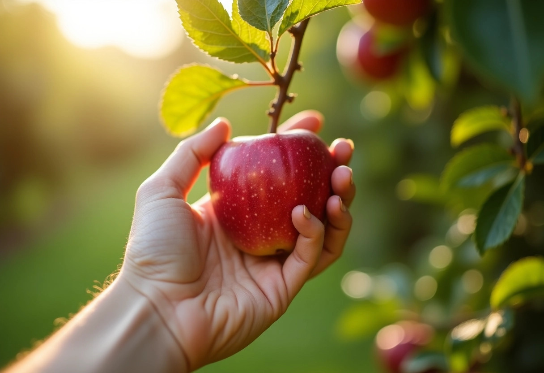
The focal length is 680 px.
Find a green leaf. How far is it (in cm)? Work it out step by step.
Pixel: (193, 96)
Opposite edges: (163, 121), (222, 73)
Size in the image = sqrt((222 - 163)^2 + (121 - 73)^2) = 76 px
Actual size ≈ 4.6 cm
Distance = focal length * actual size / size in the image = 680 * 4.6 / 76 = 41.2 cm
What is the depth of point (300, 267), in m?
0.41
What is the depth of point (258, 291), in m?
0.42
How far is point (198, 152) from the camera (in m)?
0.45
